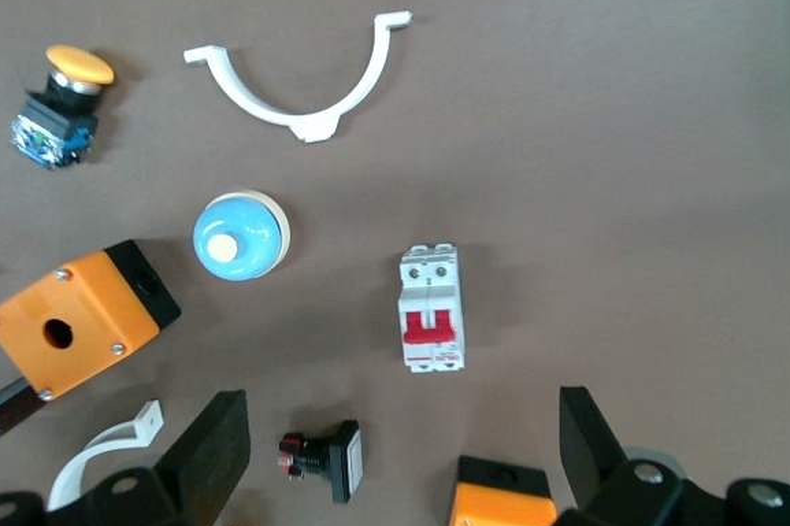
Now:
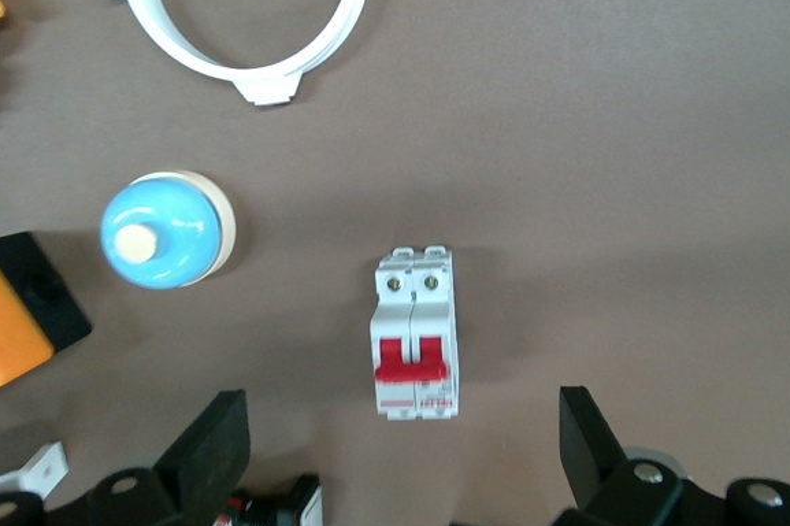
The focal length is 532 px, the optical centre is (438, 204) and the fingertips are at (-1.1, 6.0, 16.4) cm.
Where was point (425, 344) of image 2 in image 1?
[438, 315]
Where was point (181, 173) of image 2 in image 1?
[249, 192]
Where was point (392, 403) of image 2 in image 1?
[415, 359]
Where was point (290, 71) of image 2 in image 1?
[331, 116]
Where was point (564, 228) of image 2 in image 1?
[542, 226]
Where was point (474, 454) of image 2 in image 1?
[477, 399]
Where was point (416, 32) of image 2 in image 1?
[425, 82]
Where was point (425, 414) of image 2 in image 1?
[439, 367]
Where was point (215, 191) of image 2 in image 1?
[275, 205]
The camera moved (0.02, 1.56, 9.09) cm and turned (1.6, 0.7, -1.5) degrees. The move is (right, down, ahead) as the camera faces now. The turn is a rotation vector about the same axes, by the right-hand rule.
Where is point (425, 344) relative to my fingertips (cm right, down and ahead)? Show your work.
Match in image 1: (438, 315)
Lens distortion: small
Corrected for the turn = (438, 315) rotated by (-1.6, -0.7, 1.5) degrees = (428, 330)
Shift in y = 330 - 344 = -14 px
Pixels from centre = 330 - 204 = 126 px
Depth = (focal length * move down - pixels from centre * move ahead) / shift = (532 * 1.56 - 126 * 9.09) / (-14) = (829.92 - 1145.34) / (-14) = -315.42 / (-14) = 22.5 cm
Right of the camera = (x - centre x) * depth / focal length = (425 - 438) * 22.5 / 532 = -0.5 cm
Down from the camera = (y - centre y) * depth / focal length = (344 - 204) * 22.5 / 532 = 5.9 cm
From the fingertips = (right, down, depth) - fingertips = (-0.5, 5.9, 22.5) - (-1.1, 6.0, 16.4) = (0.6, -0.1, 6.1) cm
Is that point where the fingertips would close? no
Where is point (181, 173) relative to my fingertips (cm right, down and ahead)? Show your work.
Match in image 1: (249, 192)
Lens distortion: small
Corrected for the turn = (249, 192) rotated by (-1.6, -0.7, 1.5) degrees = (242, 202)
Shift in x = 242 - 181 = 61 px
Pixels from centre = 242 - 438 = -196 px
Depth = (focal length * move right - pixels from centre * move ahead) / shift = (532 * 0.02 - (-196) * 9.09) / 61 = (10.64 - (-1781.64)) / 61 = 1792.28 / 61 = 29.4 cm
Right of the camera: about -14.3 cm
Down from the camera: about -1.8 cm
From the fingertips = (right, down, depth) - fingertips = (-14.3, -1.8, 29.4) - (-1.1, 6.0, 16.4) = (-13.2, -7.8, 13.0) cm
Is that point where the fingertips would close? no
